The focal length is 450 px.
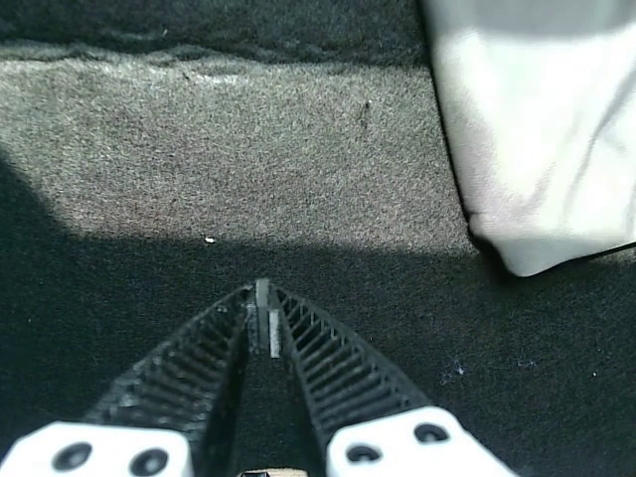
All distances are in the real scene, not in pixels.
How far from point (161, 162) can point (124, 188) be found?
2.0cm

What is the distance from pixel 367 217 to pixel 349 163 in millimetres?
25

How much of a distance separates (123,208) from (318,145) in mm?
90

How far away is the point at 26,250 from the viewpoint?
20.3cm

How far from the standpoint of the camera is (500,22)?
0.593 feet

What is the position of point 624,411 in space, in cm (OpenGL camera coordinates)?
(15.8, -8.9, -22.3)

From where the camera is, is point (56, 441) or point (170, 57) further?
point (170, 57)

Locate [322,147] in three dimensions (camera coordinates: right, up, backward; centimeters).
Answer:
(0.7, 3.6, -19.4)

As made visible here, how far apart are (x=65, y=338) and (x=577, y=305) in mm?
239

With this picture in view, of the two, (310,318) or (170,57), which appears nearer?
(310,318)

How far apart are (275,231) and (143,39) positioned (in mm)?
95

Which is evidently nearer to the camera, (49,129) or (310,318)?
(310,318)

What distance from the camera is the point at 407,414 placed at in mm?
81

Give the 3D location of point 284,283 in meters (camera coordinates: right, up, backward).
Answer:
(-0.010, -0.024, -0.208)

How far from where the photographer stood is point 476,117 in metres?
0.190

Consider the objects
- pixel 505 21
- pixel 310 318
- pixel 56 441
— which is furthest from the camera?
pixel 505 21

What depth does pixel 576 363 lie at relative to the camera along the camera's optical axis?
21.7 cm

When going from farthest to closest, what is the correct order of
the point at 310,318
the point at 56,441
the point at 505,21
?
the point at 505,21, the point at 310,318, the point at 56,441

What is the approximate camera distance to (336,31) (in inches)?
7.20

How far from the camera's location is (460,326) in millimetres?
213

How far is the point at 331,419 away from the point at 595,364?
0.628 feet

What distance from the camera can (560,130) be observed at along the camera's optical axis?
0.625 ft

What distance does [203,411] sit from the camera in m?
0.084
